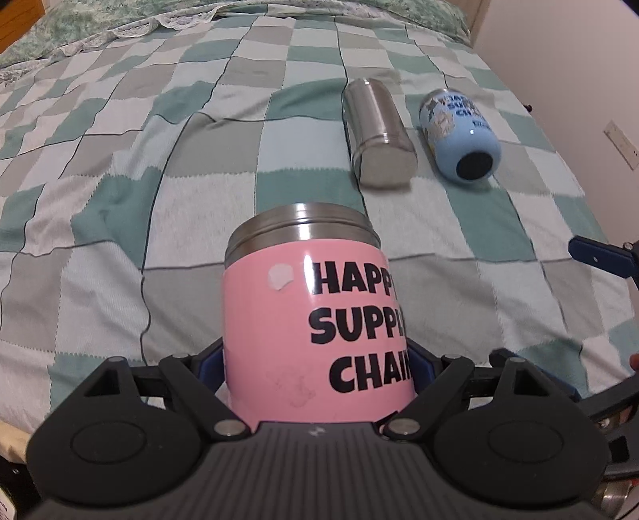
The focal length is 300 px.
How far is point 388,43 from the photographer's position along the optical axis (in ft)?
1.760

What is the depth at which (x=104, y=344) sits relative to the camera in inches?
7.13

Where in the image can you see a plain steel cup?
(378, 138)

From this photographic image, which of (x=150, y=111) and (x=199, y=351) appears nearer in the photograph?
(x=199, y=351)

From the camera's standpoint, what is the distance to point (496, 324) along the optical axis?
0.229 meters

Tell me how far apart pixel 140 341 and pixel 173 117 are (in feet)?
0.919

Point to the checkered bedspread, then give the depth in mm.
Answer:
(160, 160), 265 mm

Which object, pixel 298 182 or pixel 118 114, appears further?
pixel 118 114

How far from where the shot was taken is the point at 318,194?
0.903 ft

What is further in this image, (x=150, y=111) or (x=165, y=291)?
(x=150, y=111)

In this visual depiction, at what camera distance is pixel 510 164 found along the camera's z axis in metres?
0.345

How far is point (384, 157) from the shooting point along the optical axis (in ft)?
0.864

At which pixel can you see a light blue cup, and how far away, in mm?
(459, 134), 270 mm

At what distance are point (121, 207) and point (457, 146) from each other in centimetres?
34.4

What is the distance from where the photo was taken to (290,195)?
0.271 m

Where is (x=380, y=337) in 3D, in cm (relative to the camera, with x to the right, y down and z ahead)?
(2.3, 2.5, 10.6)

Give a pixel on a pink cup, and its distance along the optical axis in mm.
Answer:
(316, 316), 102 mm

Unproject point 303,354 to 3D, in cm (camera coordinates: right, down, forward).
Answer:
(-0.5, 2.9, 9.8)

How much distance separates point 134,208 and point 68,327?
0.408ft

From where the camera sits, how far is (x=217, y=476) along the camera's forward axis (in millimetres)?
43

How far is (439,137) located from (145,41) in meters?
0.714
